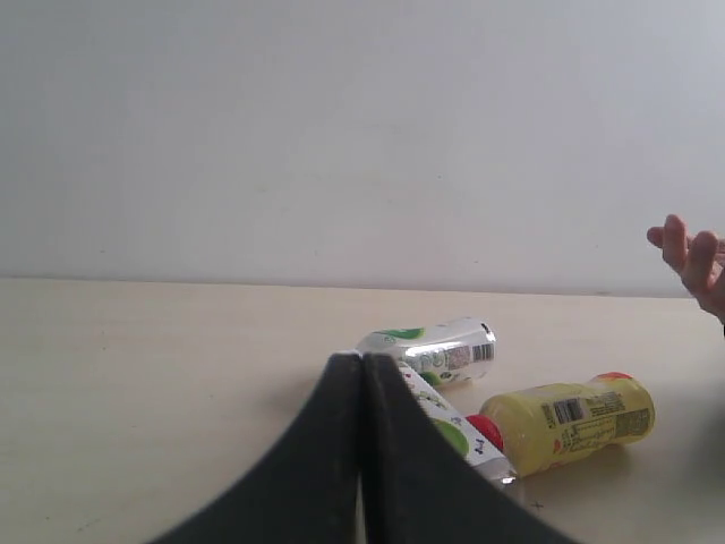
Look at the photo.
which is deeper pixel (495, 506) or pixel (146, 56)
Pixel (146, 56).

which is deeper pixel (256, 181) or pixel (480, 289)
Pixel (480, 289).

which is deeper pixel (627, 278) or pixel (679, 379)
Pixel (627, 278).

Pixel (495, 506) is how far from pixel (627, 278)? Round it.
98 cm.

Give me the range from the camera to pixel (80, 495). Round it.
37 cm.

